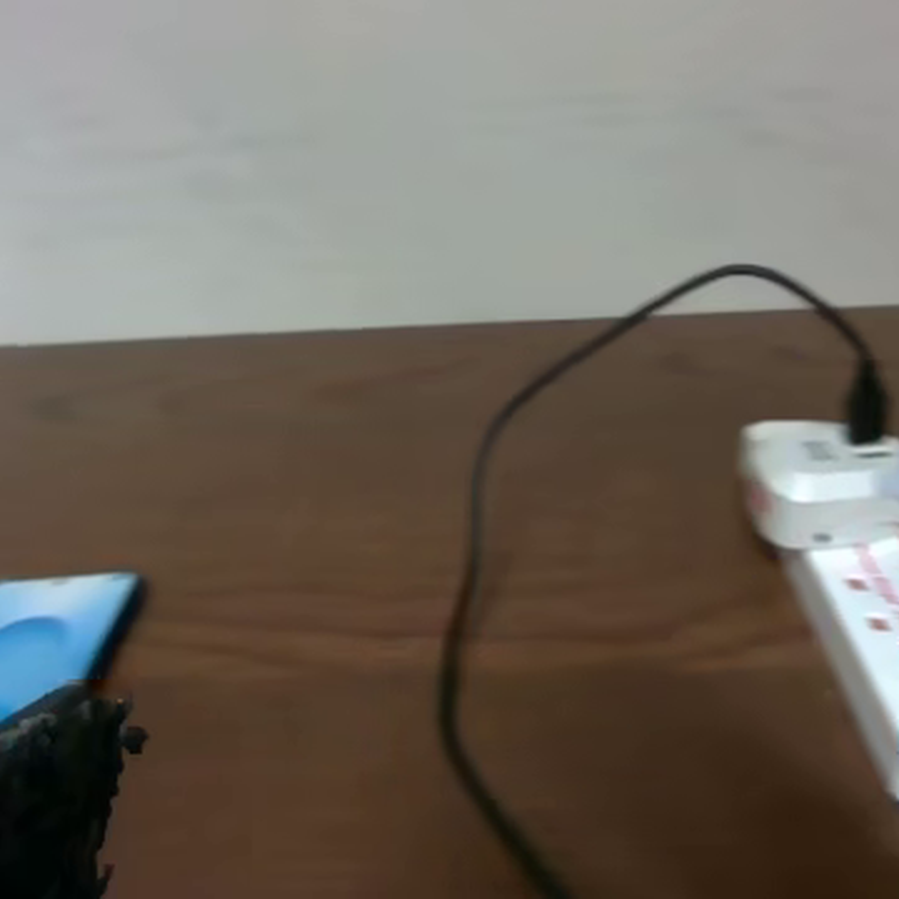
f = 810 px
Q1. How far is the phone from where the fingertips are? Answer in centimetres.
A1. Around 31.2cm, I'd say.

